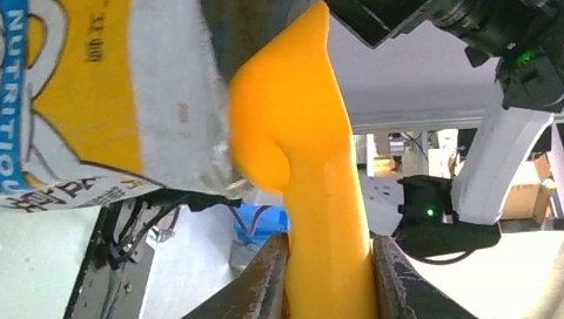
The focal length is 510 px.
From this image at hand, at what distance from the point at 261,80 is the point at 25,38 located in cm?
9.7

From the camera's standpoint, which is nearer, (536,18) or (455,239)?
(536,18)

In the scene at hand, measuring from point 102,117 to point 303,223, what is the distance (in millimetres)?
86

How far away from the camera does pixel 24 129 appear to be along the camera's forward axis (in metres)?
0.192

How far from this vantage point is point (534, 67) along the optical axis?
1.446 ft

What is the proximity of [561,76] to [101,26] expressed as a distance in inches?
16.27

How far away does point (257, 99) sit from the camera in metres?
0.153

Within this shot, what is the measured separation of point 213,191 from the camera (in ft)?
0.602

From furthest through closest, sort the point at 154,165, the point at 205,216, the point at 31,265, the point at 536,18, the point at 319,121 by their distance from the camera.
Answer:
the point at 205,216
the point at 31,265
the point at 536,18
the point at 154,165
the point at 319,121

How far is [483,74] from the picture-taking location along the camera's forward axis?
87.7 centimetres

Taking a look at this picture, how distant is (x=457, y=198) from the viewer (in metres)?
0.596

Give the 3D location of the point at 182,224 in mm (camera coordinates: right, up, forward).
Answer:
(-147, -100, 786)

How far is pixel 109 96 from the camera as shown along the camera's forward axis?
174mm

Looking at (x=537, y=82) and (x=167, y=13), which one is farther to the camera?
(x=537, y=82)

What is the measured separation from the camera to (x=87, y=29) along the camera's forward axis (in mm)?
176

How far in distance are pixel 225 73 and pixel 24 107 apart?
8.2cm

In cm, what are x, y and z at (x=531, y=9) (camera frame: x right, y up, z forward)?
(22.3, 13.4, 43.0)
